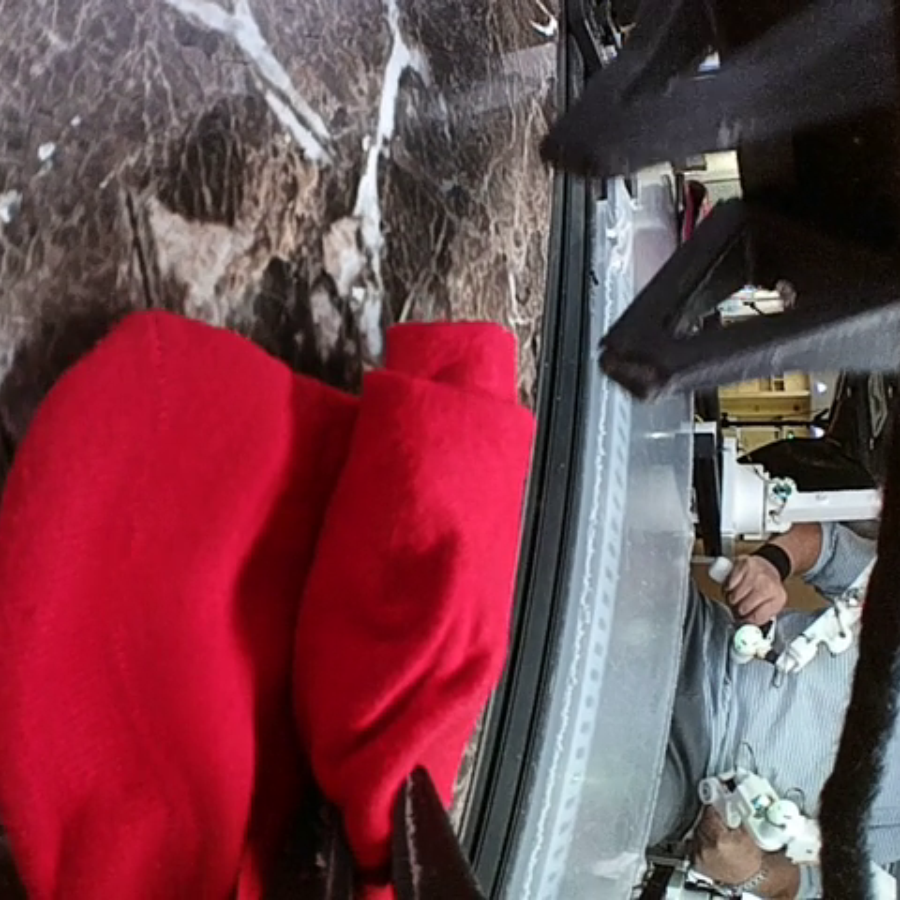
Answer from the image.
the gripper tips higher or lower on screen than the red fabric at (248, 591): lower
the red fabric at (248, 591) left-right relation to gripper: left
